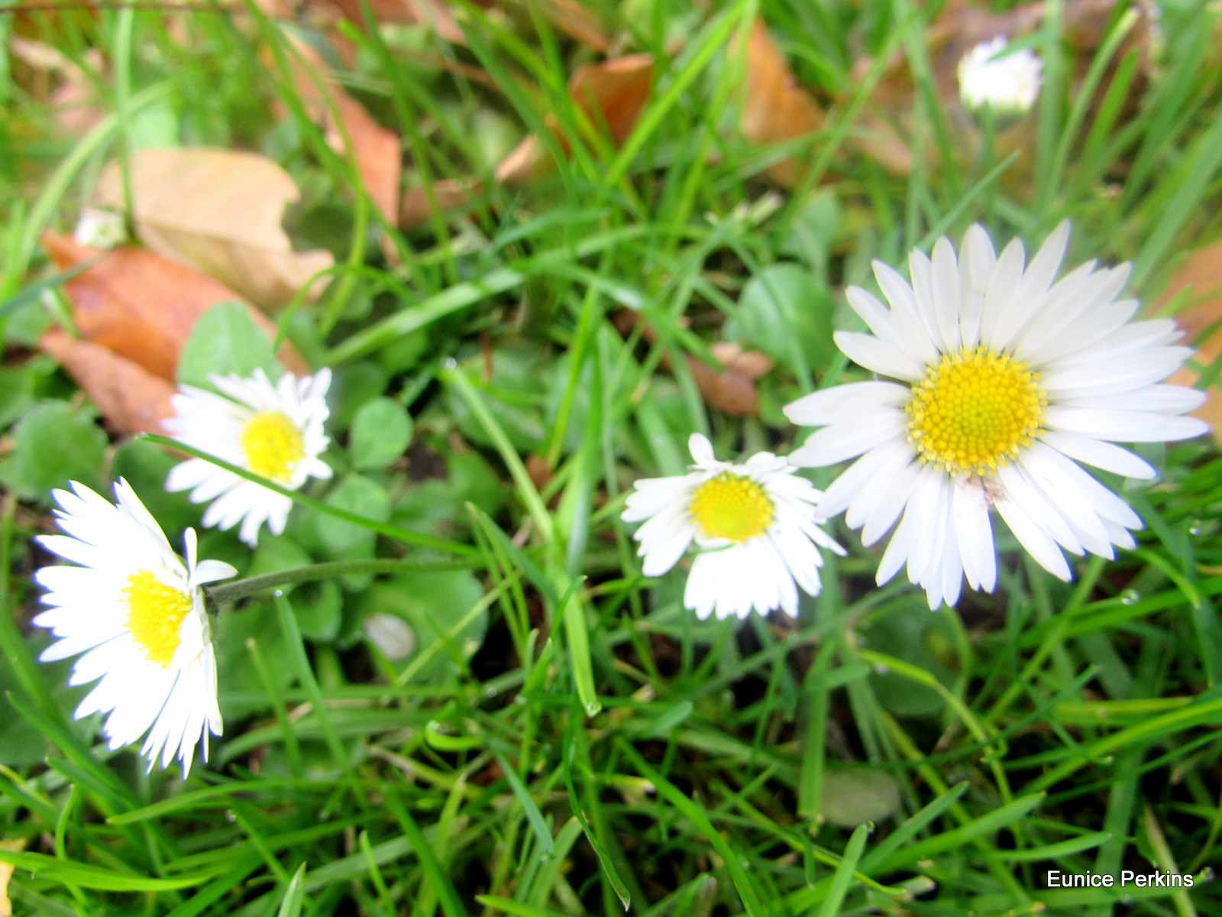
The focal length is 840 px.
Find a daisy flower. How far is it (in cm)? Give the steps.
Pixel: (994, 409)
Edges: (822, 509), (1173, 322)
Apparent span = sqrt((1173 - 822)^2 + (509 - 322)^2) = 398 px
True span ≈ 2.3 cm
Depth = focal length * true span / apparent span = 840 * 2.3 / 398 = 4.9 cm
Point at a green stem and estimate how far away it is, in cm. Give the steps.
Pixel: (318, 504)
Edges: (137, 435), (476, 555)
Apparent span = sqrt((476 - 137)^2 + (555 - 435)^2) = 360 px
True span ≈ 2.4 cm
Depth = focal length * true span / apparent span = 840 * 2.4 / 360 = 5.6 cm
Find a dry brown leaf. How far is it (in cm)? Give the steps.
Pixel: (144, 303)
Edges: (42, 240), (308, 367)
Apparent span = sqrt((308 - 42)^2 + (367 - 240)^2) = 295 px
True span ≈ 2.6 cm
Depth = focal length * true span / apparent span = 840 * 2.6 / 295 = 7.4 cm
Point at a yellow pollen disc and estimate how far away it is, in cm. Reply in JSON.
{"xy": [974, 411], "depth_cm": 5.1}
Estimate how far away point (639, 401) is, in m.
0.072
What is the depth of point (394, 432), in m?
0.069
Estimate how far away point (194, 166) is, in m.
0.080
